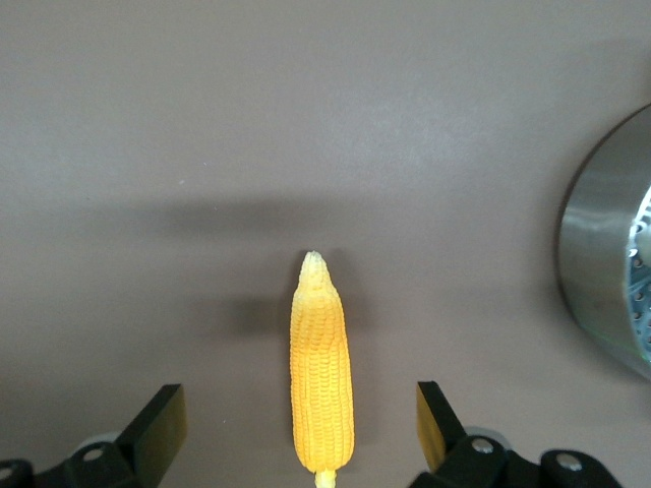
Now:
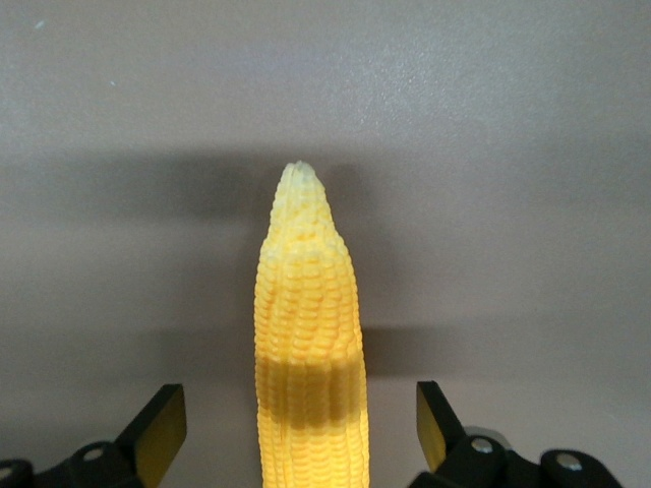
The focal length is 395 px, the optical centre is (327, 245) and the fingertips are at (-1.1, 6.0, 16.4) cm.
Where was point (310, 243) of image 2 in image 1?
[319, 291]
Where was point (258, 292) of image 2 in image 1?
[293, 316]
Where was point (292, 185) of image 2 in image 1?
[310, 263]
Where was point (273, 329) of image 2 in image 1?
[301, 335]
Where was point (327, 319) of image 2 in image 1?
[328, 329]
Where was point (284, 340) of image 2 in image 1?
[306, 340]
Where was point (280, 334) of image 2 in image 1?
[304, 337]
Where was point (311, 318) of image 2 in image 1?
[320, 329]
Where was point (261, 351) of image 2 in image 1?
[295, 347]
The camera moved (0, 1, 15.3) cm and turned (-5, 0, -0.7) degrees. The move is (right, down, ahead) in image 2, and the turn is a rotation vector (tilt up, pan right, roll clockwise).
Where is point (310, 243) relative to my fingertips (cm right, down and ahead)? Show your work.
Match in image 1: (319, 291)
Lens distortion: small, but the point shifts too little to triangulate reliably
Depth: about 14.7 cm
Right of the camera = (x - centre x) * depth / focal length = (310 - 327) * 14.7 / 395 = -0.6 cm
Down from the camera = (y - centre y) * depth / focal length = (243 - 245) * 14.7 / 395 = -0.1 cm
From the fingertips = (right, down, depth) - fingertips = (-0.6, -0.1, 14.7) - (-1.1, 6.0, 16.4) = (0.5, -6.1, -1.7) cm
Between the fingers? no
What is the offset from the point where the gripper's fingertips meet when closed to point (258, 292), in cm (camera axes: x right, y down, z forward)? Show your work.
Match in image 1: (293, 316)
Lens distortion: small
Corrected for the turn = (293, 316) rotated by (5, 0, 0.7) degrees = (293, 280)
Parallax in x = 293 - 258 = 35 px
Pixels from centre = 293 - 327 = -34 px
Depth = (focal length * move right - pixels from centre * move ahead) / parallax = (395 * 0 - (-34) * 15.3) / 35 = (0 - (-520.2)) / 35 = 520.2 / 35 = 14.9 cm
Right of the camera = (x - centre x) * depth / focal length = (258 - 327) * 14.9 / 395 = -2.6 cm
Down from the camera = (y - centre y) * depth / focal length = (292 - 245) * 14.9 / 395 = 1.8 cm
From the fingertips = (right, down, depth) - fingertips = (-2.6, 1.8, 14.9) - (-1.1, 6.0, 16.4) = (-1.5, -4.2, -1.5) cm
Between the fingers? no
